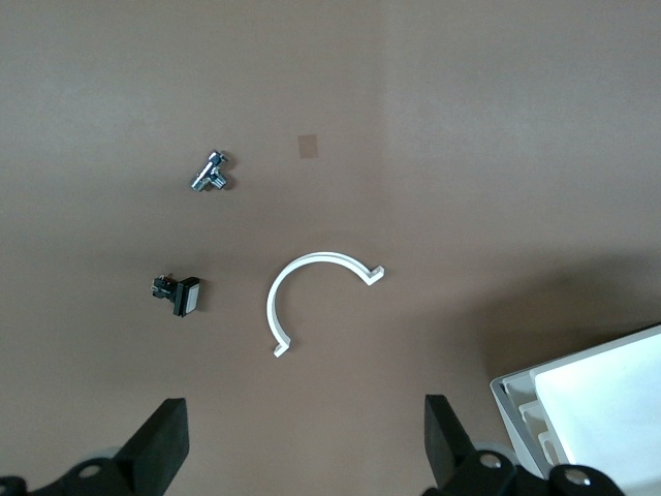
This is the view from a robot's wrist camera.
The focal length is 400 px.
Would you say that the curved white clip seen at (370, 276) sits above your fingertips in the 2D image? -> yes
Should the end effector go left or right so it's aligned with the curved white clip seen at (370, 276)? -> right
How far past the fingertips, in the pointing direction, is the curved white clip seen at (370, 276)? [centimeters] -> ~38.6 centimeters
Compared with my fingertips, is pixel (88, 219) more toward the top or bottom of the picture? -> top
